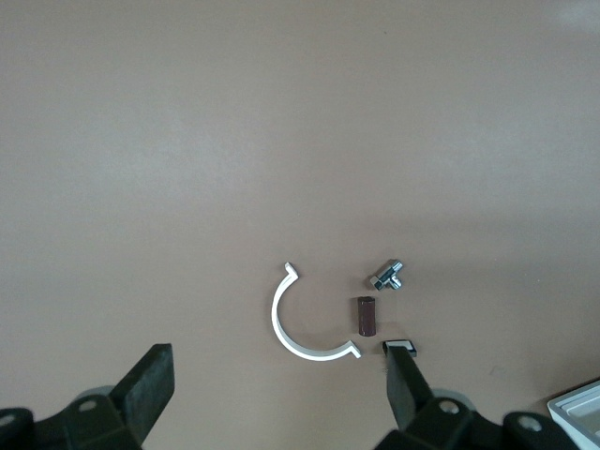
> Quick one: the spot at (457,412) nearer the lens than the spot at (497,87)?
Yes.
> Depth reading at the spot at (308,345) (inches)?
24.8
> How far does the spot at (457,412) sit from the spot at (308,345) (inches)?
21.7
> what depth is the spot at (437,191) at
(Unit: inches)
23.7
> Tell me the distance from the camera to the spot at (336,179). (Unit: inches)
23.6
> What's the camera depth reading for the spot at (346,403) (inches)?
25.4
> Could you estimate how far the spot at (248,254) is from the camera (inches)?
24.1
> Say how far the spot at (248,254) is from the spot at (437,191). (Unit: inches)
13.0
